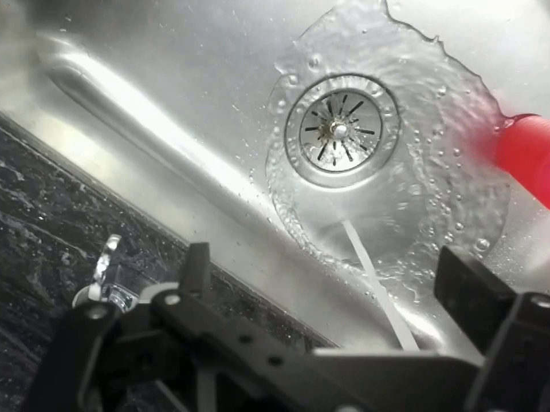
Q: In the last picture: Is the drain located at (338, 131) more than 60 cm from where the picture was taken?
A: no
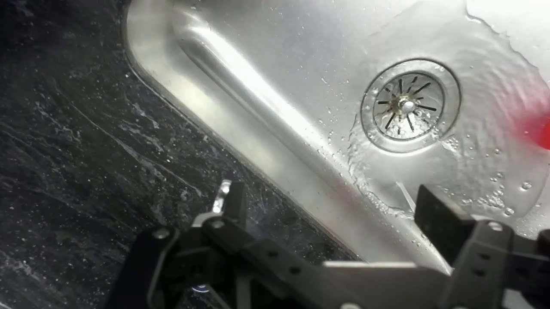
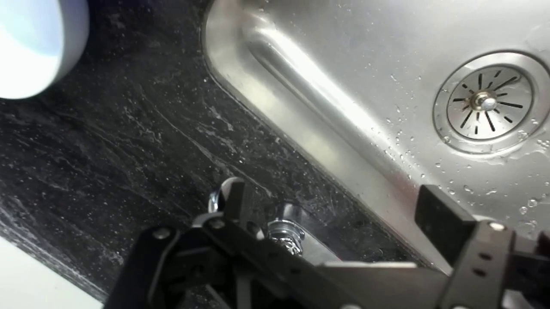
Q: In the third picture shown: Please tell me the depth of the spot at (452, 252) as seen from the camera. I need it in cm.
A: about 13.1 cm
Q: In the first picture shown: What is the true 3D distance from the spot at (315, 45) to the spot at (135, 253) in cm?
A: about 23.4 cm
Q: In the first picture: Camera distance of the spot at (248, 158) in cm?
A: about 40.6 cm
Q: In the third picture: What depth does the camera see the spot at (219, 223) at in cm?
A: about 11.5 cm
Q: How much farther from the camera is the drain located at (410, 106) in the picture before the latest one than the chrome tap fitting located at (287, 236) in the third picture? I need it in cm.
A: 10.8 cm
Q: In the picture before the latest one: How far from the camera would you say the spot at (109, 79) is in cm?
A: about 22.2 cm
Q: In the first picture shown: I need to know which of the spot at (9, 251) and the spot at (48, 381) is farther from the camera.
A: the spot at (9, 251)
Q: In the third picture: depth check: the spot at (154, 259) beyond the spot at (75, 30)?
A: no
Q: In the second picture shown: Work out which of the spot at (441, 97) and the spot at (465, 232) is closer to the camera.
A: the spot at (465, 232)
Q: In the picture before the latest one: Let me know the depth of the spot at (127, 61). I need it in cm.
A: about 21.6 cm
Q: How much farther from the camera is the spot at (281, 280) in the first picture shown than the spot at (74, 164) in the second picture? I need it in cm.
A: 17.3 cm
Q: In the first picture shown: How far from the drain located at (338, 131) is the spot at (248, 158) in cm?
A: about 9.1 cm
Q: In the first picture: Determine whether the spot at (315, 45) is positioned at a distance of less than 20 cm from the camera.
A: no
